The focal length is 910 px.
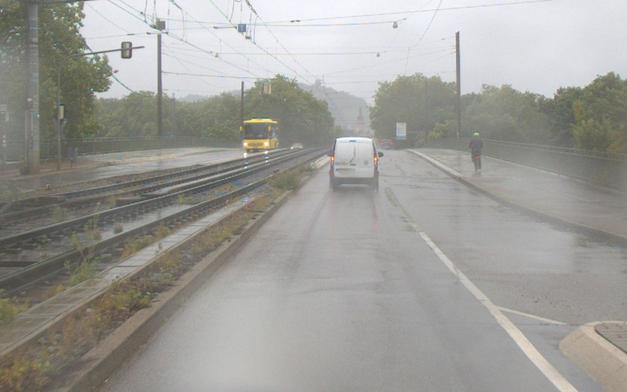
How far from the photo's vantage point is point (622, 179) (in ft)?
98.8

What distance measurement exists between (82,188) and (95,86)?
34.2 meters

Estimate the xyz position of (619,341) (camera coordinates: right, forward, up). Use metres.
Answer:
(2.27, 6.70, -1.03)

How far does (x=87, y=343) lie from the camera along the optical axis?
21.3 feet

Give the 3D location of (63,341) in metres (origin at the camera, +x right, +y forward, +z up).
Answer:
(-1.75, 6.53, -0.97)

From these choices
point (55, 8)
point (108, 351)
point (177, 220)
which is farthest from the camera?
point (55, 8)

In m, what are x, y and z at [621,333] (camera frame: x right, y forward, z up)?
(2.36, 6.94, -1.00)

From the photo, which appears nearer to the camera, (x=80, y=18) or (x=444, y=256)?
(x=444, y=256)

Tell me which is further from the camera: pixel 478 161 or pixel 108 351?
pixel 478 161

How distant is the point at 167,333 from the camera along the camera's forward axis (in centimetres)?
772

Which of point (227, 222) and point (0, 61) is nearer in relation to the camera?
point (227, 222)

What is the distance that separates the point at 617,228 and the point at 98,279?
10.2 metres

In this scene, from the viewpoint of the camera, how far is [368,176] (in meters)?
31.0

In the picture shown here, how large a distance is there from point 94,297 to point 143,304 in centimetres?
43

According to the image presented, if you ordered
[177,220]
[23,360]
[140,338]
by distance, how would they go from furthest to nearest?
[177,220] > [140,338] > [23,360]

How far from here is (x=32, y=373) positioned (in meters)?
5.46

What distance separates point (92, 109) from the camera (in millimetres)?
64504

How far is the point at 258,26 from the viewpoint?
36.1 metres

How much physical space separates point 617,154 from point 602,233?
1738 centimetres

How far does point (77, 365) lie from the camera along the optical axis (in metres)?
5.81

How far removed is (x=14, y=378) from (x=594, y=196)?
22.6m

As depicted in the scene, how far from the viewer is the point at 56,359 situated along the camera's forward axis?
5883 millimetres

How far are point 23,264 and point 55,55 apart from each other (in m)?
52.3
